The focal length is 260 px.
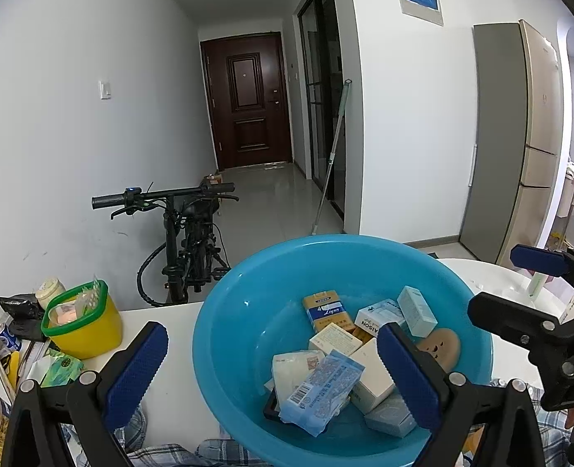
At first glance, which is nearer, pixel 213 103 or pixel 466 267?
pixel 466 267

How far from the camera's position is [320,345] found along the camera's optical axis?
0.276 meters

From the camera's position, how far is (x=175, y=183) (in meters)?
1.870

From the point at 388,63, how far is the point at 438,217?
45.19 inches

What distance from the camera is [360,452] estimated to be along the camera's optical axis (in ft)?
0.534

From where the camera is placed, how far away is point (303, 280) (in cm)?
39.7

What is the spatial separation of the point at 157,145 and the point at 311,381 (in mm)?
1740

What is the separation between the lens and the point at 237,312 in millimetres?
314

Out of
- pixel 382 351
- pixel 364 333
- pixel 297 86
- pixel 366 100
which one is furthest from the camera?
pixel 297 86

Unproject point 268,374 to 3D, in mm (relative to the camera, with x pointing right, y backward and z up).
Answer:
(-22, -285, -177)

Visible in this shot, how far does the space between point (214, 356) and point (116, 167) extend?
3.701ft

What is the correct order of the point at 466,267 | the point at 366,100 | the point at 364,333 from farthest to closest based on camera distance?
the point at 366,100 → the point at 466,267 → the point at 364,333

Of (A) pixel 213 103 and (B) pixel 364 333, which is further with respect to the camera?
(A) pixel 213 103

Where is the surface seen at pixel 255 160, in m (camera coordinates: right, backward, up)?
(-0.504, -3.999, 1.194)

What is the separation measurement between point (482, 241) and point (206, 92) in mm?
3932

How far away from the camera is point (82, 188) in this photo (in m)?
0.700

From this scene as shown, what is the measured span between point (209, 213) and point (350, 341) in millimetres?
1307

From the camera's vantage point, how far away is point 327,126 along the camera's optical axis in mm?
2403

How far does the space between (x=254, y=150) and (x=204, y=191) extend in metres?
3.347

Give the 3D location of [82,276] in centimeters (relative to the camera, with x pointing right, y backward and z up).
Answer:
(-70.6, -65.9, -13.7)

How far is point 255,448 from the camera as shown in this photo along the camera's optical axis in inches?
5.49

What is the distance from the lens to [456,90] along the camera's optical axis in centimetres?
118.8

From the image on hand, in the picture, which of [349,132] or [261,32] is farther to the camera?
[261,32]
